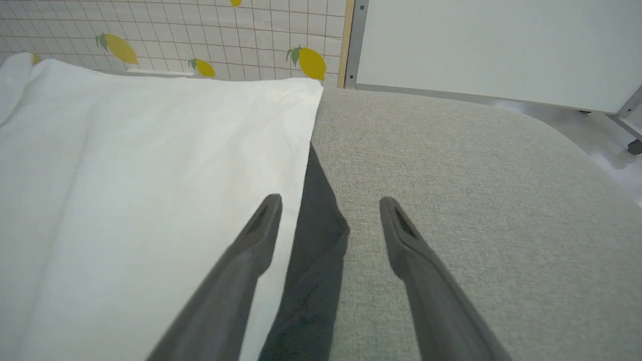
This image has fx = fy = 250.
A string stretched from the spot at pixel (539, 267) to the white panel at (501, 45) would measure 96.7 cm.
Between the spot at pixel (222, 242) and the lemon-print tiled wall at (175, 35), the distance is 82.3 cm.
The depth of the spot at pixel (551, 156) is 23.3 cm.
